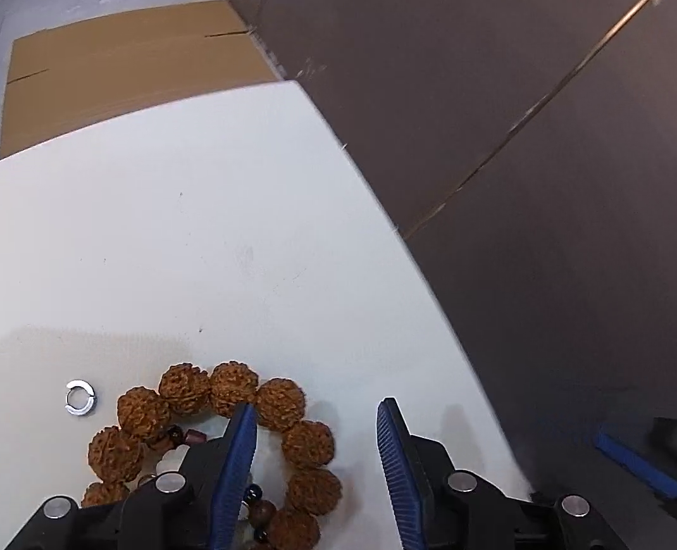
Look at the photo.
> In terms of depth, which comes first from the camera: point (219, 64) or point (186, 302)?
point (186, 302)
> Distance of point (217, 431) relative to point (186, 302) in m? Digits only.
0.054
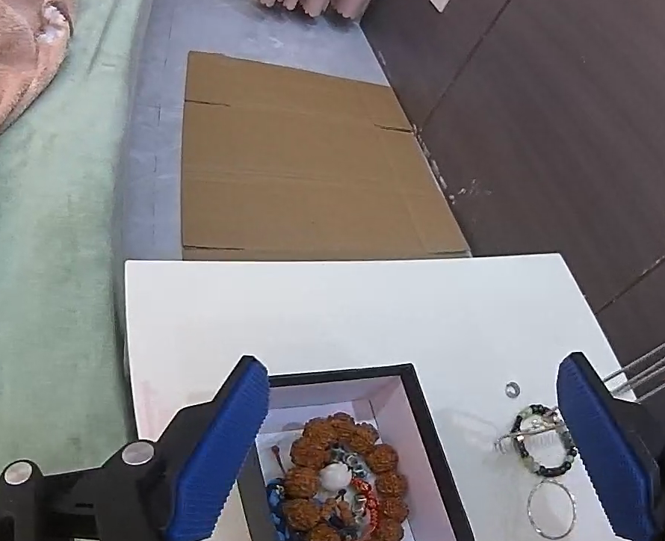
> In terms of depth, which comes first from the camera: point (427, 73) or point (193, 207)?
point (193, 207)
> Distance of point (484, 272) relative to point (240, 509) in m? Digits only.
0.306
